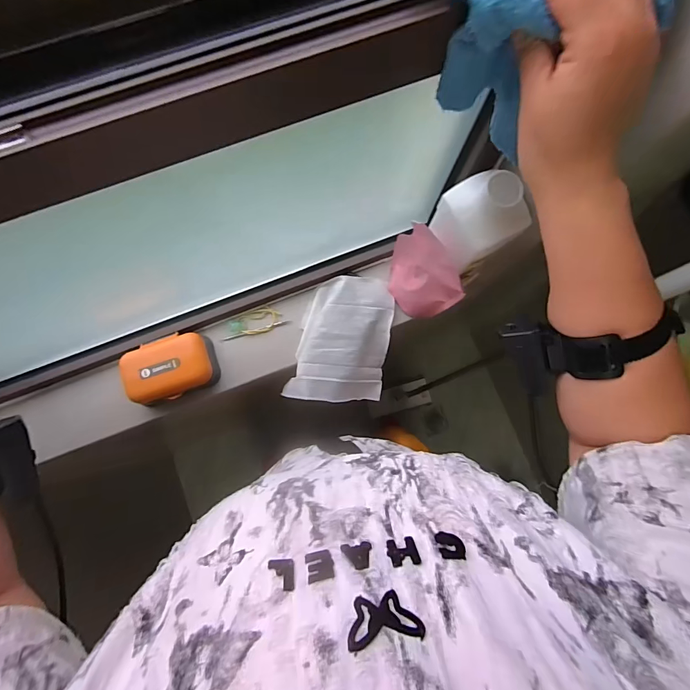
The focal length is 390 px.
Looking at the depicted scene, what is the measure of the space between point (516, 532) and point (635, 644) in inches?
2.90

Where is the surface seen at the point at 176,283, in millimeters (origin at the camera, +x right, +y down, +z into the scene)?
(-279, -101, 636)

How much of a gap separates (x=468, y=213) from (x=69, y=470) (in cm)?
126.6

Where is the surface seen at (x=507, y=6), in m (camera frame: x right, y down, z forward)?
(0.090, -0.188, 0.215)

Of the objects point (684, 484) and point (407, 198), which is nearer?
point (684, 484)

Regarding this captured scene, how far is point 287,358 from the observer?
593 mm

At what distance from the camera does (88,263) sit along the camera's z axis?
561 mm

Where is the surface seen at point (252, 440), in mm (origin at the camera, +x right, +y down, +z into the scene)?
(-358, 370, 1487)

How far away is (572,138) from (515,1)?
0.266ft

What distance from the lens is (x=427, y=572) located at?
0.748 ft

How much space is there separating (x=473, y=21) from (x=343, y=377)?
1.418 feet

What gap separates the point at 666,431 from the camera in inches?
12.06

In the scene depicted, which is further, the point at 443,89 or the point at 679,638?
the point at 443,89

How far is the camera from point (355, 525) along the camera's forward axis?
261mm

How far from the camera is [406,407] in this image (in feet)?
4.818

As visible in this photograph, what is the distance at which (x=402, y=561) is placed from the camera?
0.233 metres

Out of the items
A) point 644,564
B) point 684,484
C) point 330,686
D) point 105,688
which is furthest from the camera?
point 684,484

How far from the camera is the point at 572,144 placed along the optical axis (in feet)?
0.780

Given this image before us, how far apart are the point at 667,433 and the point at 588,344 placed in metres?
0.095

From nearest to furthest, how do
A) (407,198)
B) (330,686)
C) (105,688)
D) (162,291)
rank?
(330,686), (105,688), (407,198), (162,291)

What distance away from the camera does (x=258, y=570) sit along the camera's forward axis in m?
0.237

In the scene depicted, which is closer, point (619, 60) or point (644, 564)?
point (619, 60)

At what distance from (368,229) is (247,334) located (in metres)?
0.248
